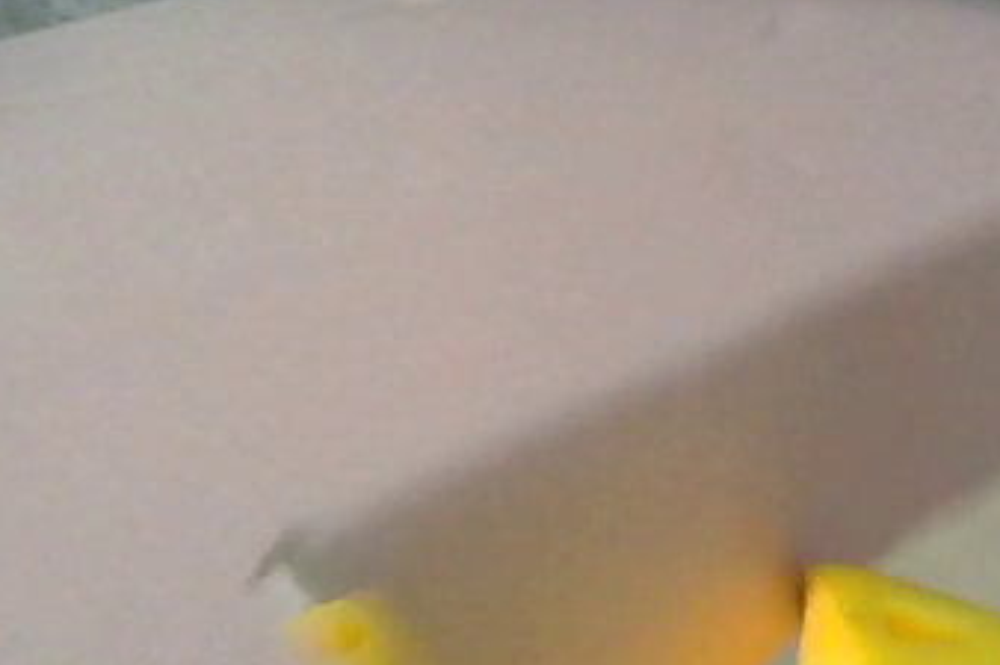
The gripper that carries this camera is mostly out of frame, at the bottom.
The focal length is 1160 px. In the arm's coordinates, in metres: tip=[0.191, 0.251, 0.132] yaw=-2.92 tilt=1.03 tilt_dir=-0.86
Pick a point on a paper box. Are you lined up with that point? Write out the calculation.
Paper box: at (602, 285)
Where the gripper would land if it went straight down: (623, 636)
Offset right in the image ≈ -0.001 m
Offset up in the image ≈ 0.031 m
Image right, in the arm's axes = (cos(yaw), sin(yaw)) = (cos(-2.92), sin(-2.92)) = (-0.976, -0.220)
Image up, in the arm's axes = (-sin(yaw), cos(yaw)) = (0.220, -0.976)
Move = offset right · image right + offset up · image up = -0.001 · (-0.976, -0.220) + 0.031 · (0.220, -0.976) = (0.008, -0.030) m
Target = tip + move = (0.191, 0.251) + (0.008, -0.030) = (0.199, 0.221) m
Length of the move = √(0.008² + (-0.030)²) = 0.031 m
Lined up (within 0.02 m)? 0.031 ≥ 0.02, so no
